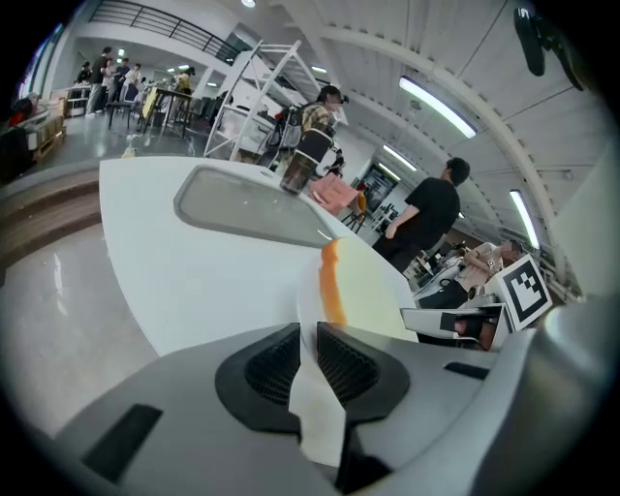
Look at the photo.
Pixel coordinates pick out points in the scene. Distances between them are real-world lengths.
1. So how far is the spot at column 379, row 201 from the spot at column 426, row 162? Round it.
196 cm
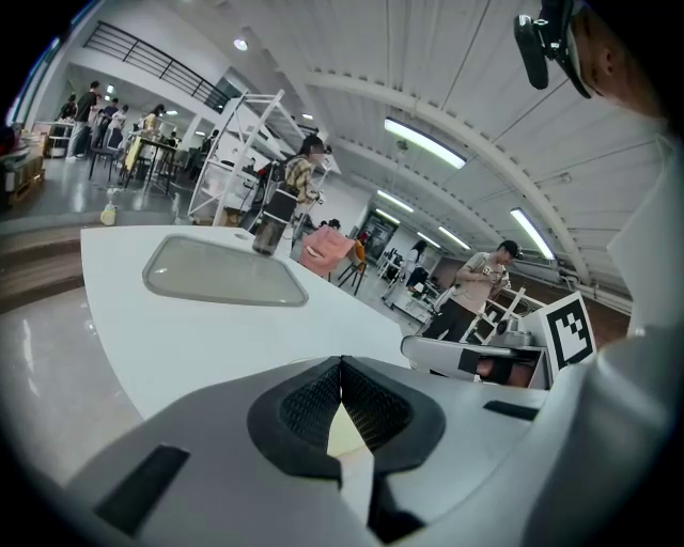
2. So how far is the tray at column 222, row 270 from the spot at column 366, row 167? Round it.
471 cm
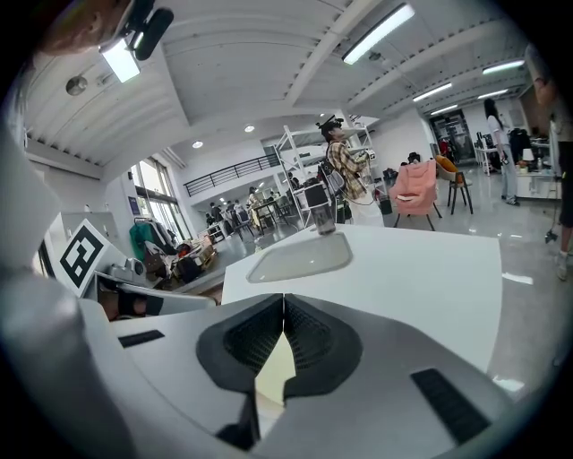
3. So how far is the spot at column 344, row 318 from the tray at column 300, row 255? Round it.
43 cm
